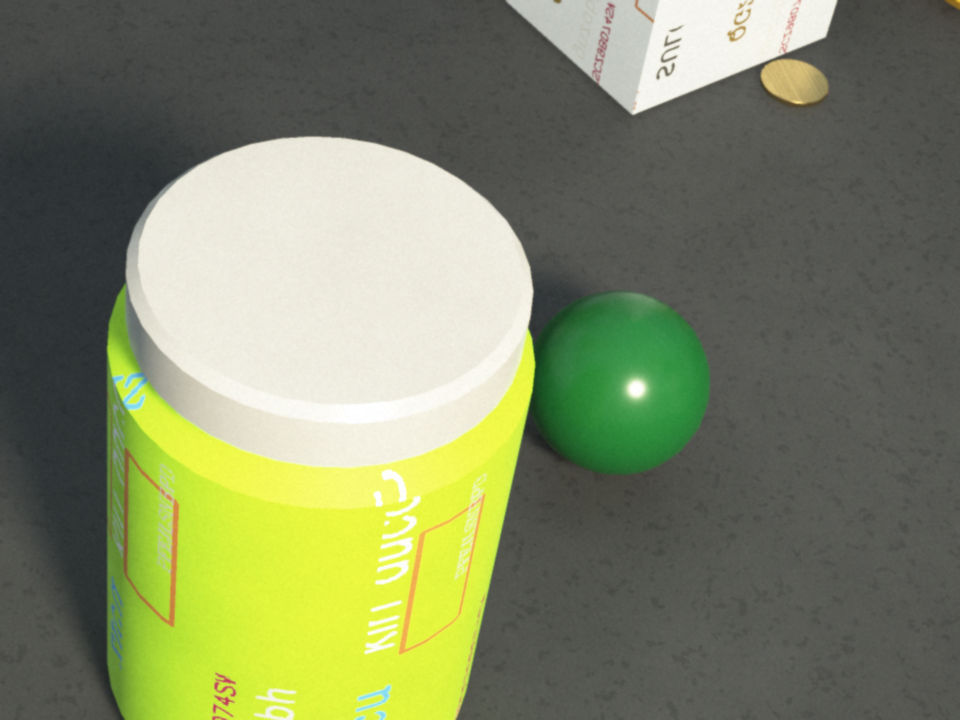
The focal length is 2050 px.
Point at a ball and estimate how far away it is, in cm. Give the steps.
Pixel: (618, 382)
Opposite edges: (613, 474), (626, 291)
Size in pixels = sqrt((626 - 613)^2 + (474 - 291)^2) = 183 px
Actual size ≈ 4.2 cm
Depth = focal length * actual size / size in pixels = 2050 * 4.2 / 183 = 47.0 cm
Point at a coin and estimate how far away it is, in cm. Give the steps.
Pixel: (794, 83)
Opposite edges: (761, 75), (827, 91)
Size in pixels = sqrt((827 - 761)^2 + (91 - 75)^2) = 68 px
Actual size ≈ 2.0 cm
Depth = focal length * actual size / size in pixels = 2050 * 2.0 / 68 = 60.3 cm
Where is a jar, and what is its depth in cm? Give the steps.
Pixel: (310, 436)
Opposite edges: (107, 428), (523, 428)
Size in pixels = 523 - 107 = 416 px
Actual size ≈ 7.3 cm
Depth = focal length * actual size / size in pixels = 2050 * 7.3 / 416 = 36.0 cm
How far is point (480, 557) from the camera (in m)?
0.38
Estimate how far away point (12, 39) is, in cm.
56.7
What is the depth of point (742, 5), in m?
0.58
